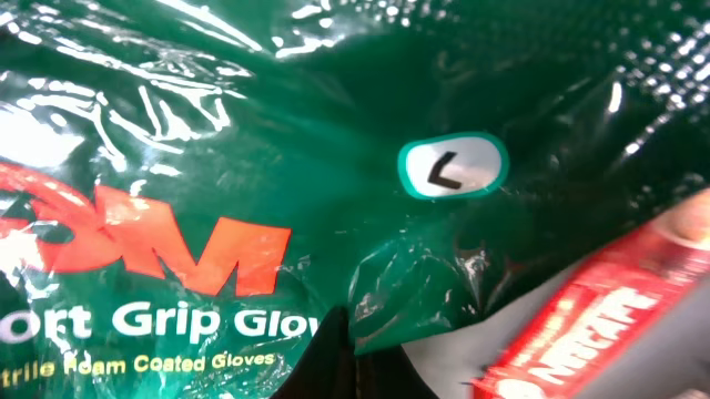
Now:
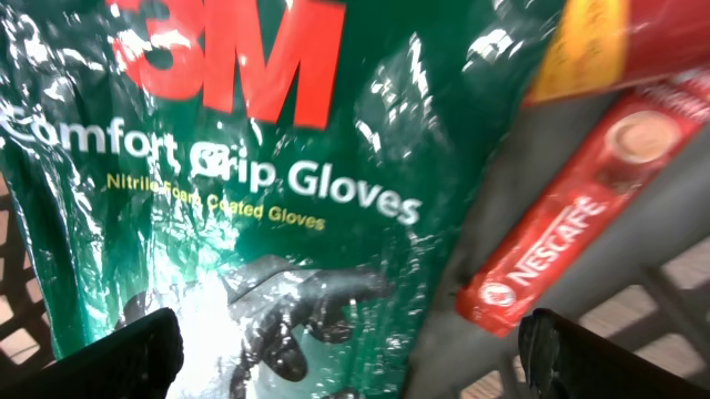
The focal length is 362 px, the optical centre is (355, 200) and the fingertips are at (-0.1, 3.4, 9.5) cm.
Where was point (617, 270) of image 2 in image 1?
[670, 372]
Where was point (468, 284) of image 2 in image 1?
[484, 375]
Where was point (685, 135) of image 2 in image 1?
out of view
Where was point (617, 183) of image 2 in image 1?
[669, 270]
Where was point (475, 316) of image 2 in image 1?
out of view
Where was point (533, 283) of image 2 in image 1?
[565, 381]
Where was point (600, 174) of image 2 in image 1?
[649, 261]
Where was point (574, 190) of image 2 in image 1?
[612, 278]
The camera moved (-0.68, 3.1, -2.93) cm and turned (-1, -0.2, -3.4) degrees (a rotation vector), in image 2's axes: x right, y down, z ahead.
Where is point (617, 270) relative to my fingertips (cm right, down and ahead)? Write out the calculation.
Match in image 1: (670, 372)
Lens distortion: small
With the camera's turn undone = (670, 372) rotated by (1, 0.2, 3.4) degrees = (659, 383)
Parallax in y = 383 - 270 = 113 px
Pixels from centre = 383 - 200 = 183 px
Depth = (focal length * move down - pixels from centre * move ahead) / parallax = (362 * 3.1 - 183 * (-2.93)) / 113 = (1122.2 - (-536.19)) / 113 = 1658.39 / 113 = 14.7 cm
Right of the camera ≈ 10.8 cm
Down from the camera ≈ 2.9 cm
From the fingertips = (right, down, depth) - fingertips = (10.8, 2.9, 14.7) - (-0.1, 3.4, 9.5) = (10.9, -0.5, 5.2) cm
Would closing now pinch that exact spot? no
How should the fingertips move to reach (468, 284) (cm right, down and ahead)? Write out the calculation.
Match in image 1: (484, 375)
Lens distortion: small
With the camera's turn undone = (484, 375) rotated by (1, 0.2, 3.4) degrees = (474, 375)
Parallax in y = 375 - 284 = 91 px
Pixels from centre = 375 - 200 = 175 px
Depth = (focal length * move down - pixels from centre * move ahead) / parallax = (362 * 3.1 - 175 * (-2.93)) / 91 = (1122.2 - (-512.75)) / 91 = 1634.95 / 91 = 18.0 cm
Right of the camera = (x - centre x) * depth / focal length = (468 - 355) * 18.0 / 362 = 5.6 cm
Down from the camera = (y - centre y) * depth / focal length = (284 - 200) * 18.0 / 362 = 4.2 cm
From the fingertips = (right, down, depth) - fingertips = (5.6, 4.2, 18.0) - (-0.1, 3.4, 9.5) = (5.7, 0.8, 8.5) cm
Would closing now pinch that exact spot? no
